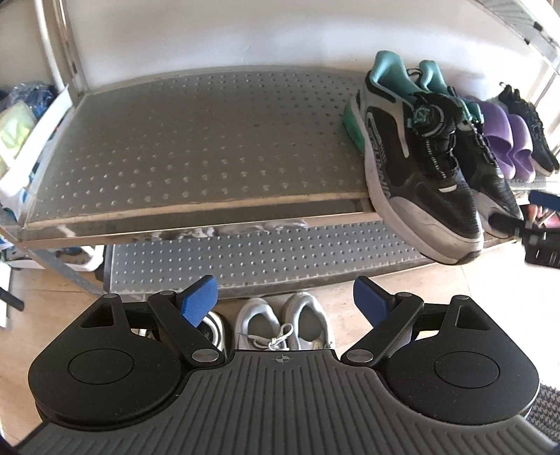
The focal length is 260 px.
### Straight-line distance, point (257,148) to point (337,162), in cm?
9.4

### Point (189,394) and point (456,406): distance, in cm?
6.0

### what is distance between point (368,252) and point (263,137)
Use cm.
35.5

